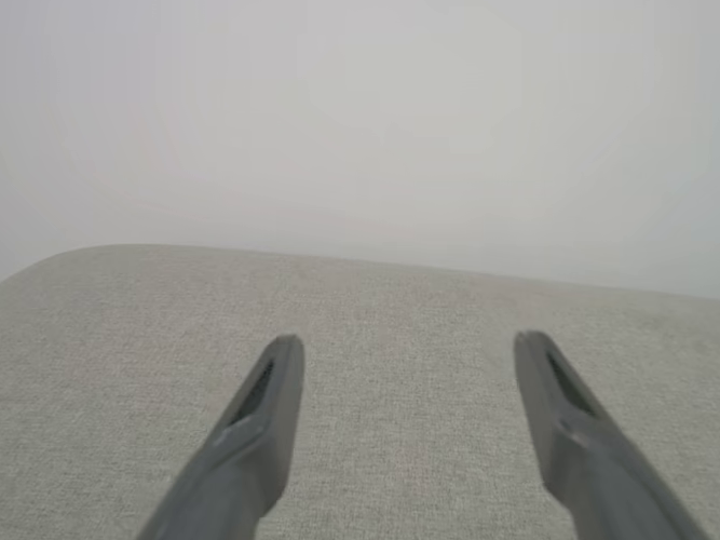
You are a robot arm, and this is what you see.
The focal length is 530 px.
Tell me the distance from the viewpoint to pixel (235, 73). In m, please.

0.621 m

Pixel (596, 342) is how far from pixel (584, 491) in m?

0.359 m

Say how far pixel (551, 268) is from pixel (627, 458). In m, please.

0.676 m

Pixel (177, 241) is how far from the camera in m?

0.725 m

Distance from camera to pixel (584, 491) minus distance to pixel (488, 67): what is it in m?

-0.523 m

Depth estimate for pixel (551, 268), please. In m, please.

0.706 m

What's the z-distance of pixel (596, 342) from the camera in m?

0.396 m

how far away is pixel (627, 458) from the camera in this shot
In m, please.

0.069 m

